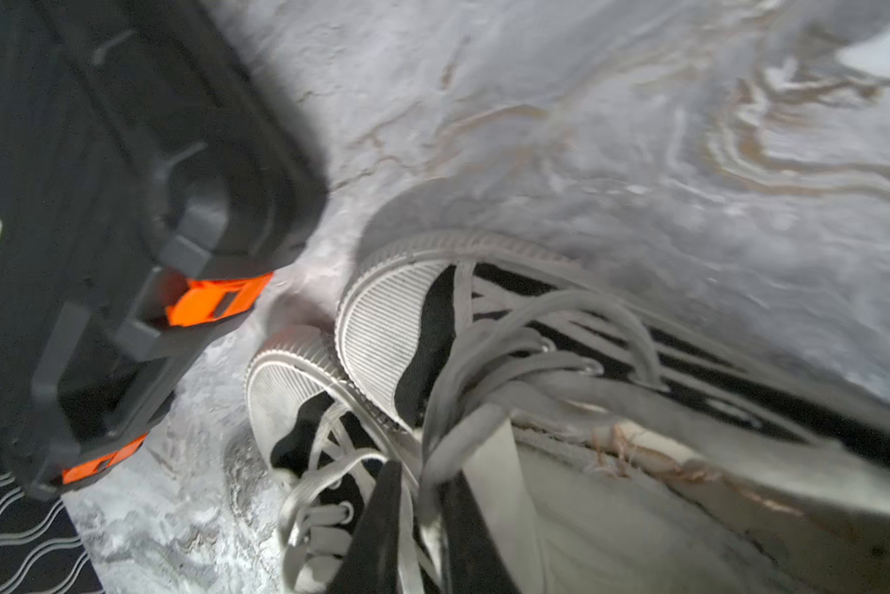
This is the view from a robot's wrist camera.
Prompt: is the shoe at <324, 444> left of the jaws
Return a boolean.
Response: true

Prompt: What's the approach-axis offset to the shoe at <324, 444> from the fingertips?
Response: The shoe at <324, 444>: 2.8 inches.

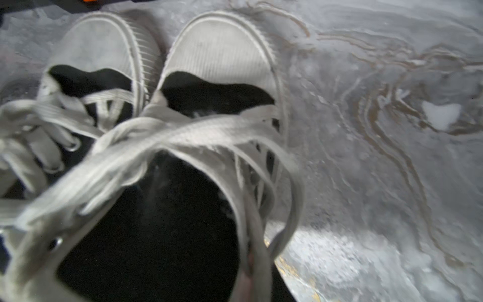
Prompt: is the shoe at <99, 79> left of the jaws
Return a boolean.
Response: true

Prompt: What's the approach-axis offset to the shoe at <99, 79> from the fingertips?
Response: The shoe at <99, 79>: 3.6 inches.

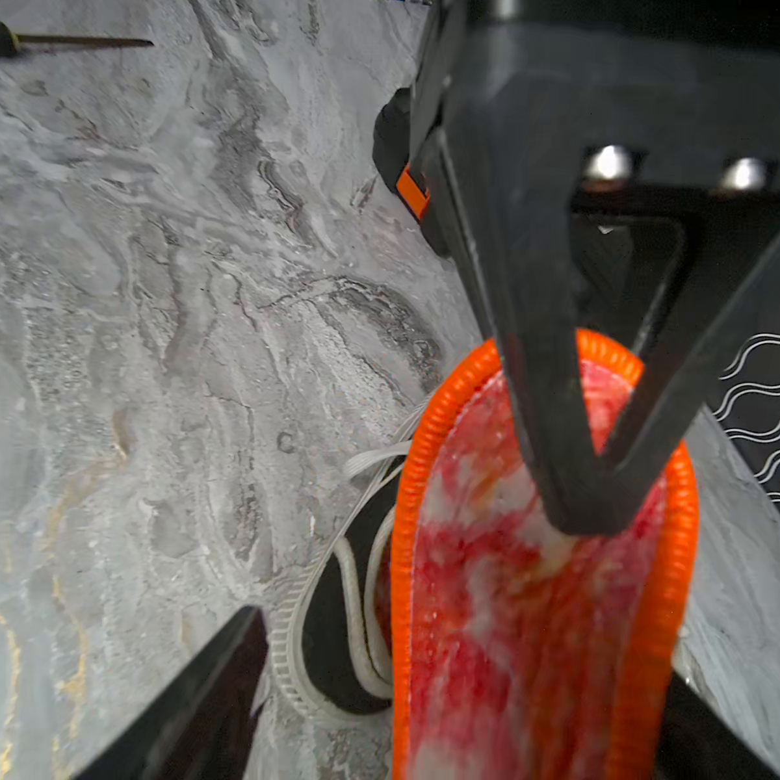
Prompt: is the shoe at <331, 621> left of the jaws
Return a boolean.
Response: true

Prompt: What's the approach-axis offset to the shoe at <331, 621> from the fingertips?
Response: The shoe at <331, 621>: 2.9 inches.

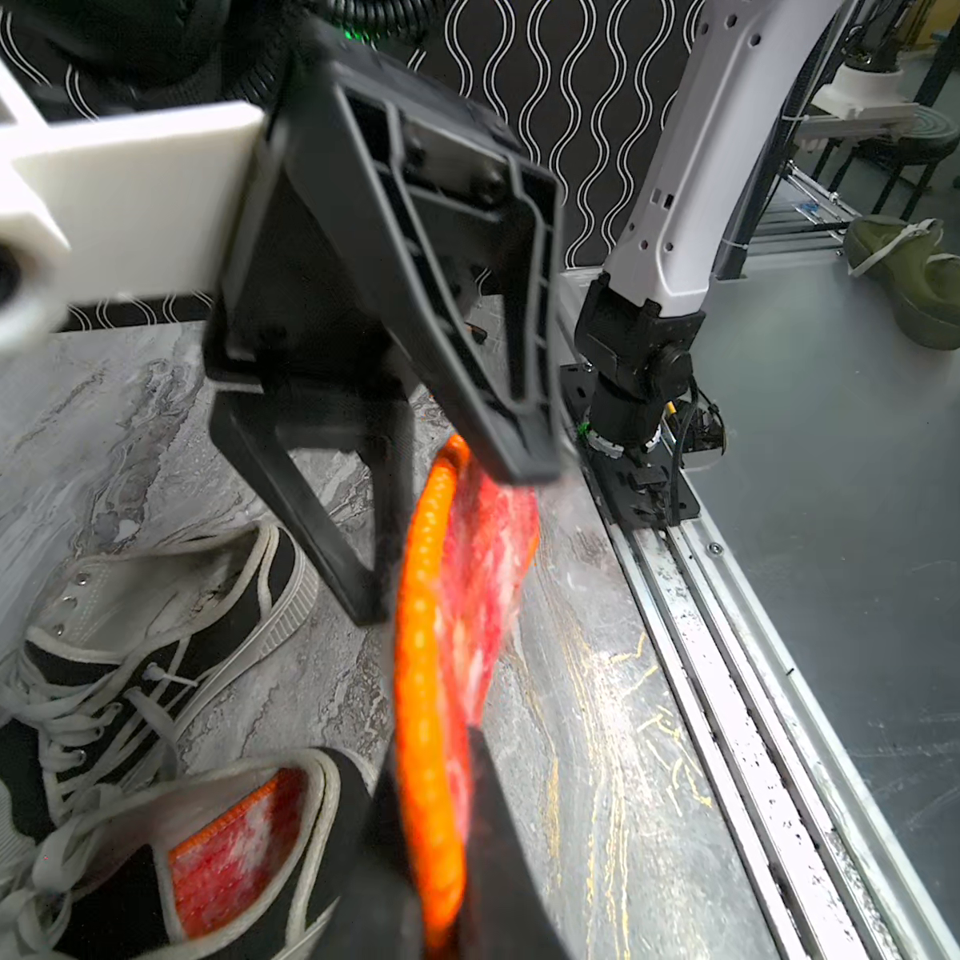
Prompt: is the shoe at <220, 618> left of the jaws
Return a boolean.
Response: true

Prompt: What's the approach-axis offset to the sneaker at <198, 868> from the fingertips?
Response: The sneaker at <198, 868>: 3.6 inches.

